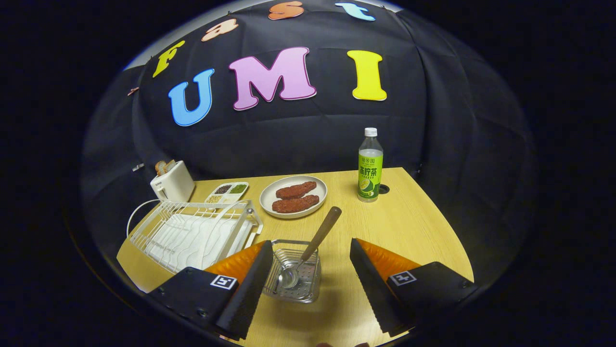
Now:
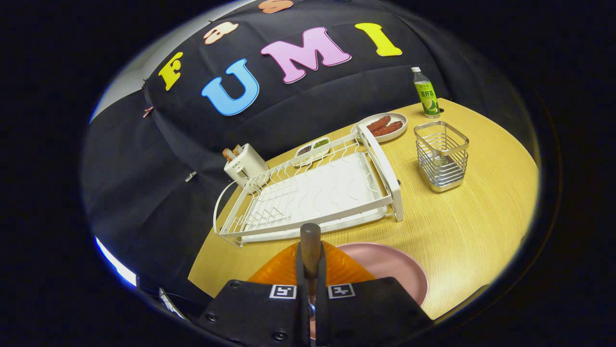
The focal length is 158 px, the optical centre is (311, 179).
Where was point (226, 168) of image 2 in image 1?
[151, 183]
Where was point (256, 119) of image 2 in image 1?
[200, 138]
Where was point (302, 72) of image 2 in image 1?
[254, 100]
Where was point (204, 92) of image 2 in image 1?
[170, 93]
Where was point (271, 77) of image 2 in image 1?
[226, 98]
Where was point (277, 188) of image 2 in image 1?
[182, 219]
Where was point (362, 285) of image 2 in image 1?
on the gripper
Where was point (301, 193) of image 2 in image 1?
[189, 235]
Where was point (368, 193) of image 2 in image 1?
hidden
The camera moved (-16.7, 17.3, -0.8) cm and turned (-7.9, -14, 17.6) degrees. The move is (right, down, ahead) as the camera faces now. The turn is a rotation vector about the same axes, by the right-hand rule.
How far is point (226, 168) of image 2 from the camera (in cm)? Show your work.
Same point in image 1: (151, 183)
Lens distortion: too large to triangulate
Depth by eye ≈ 51.3 cm
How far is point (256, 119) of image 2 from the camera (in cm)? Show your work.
Same point in image 1: (200, 138)
Lens distortion: too large to triangulate
Depth by eye ≈ 70.3 cm
